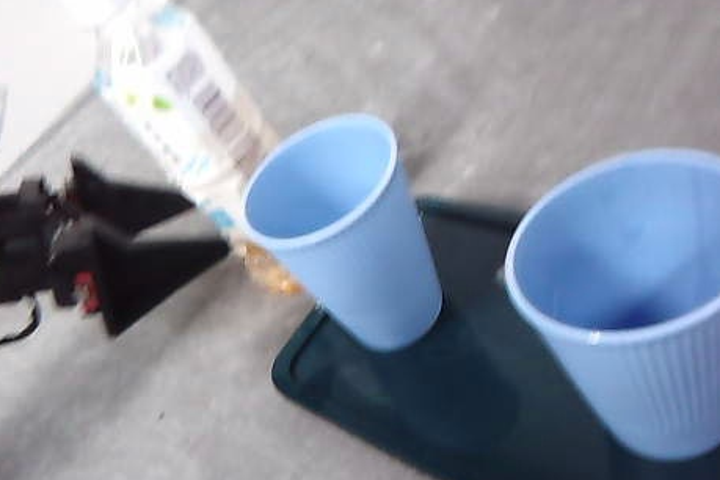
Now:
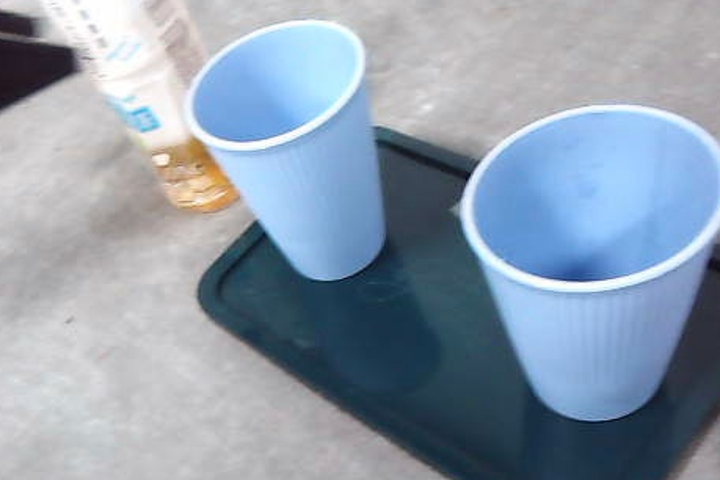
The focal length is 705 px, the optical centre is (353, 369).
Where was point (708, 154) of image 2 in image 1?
out of view
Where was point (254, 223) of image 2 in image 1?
[316, 306]
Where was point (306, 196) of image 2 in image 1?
[362, 277]
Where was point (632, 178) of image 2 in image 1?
[675, 218]
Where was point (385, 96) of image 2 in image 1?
[428, 166]
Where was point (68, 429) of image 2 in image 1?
out of view
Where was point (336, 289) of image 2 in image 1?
[402, 356]
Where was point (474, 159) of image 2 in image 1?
[517, 216]
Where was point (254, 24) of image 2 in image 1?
[299, 117]
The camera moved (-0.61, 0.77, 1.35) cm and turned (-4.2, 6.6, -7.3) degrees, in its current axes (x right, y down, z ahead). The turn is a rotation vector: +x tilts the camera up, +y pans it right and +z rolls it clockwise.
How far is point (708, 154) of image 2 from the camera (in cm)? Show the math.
In image 1: out of view, so can't triangulate
Depth by eye ≈ 23.2 cm
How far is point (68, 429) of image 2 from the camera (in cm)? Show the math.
In image 1: out of view, so can't triangulate
Depth by eye ≈ 38.9 cm
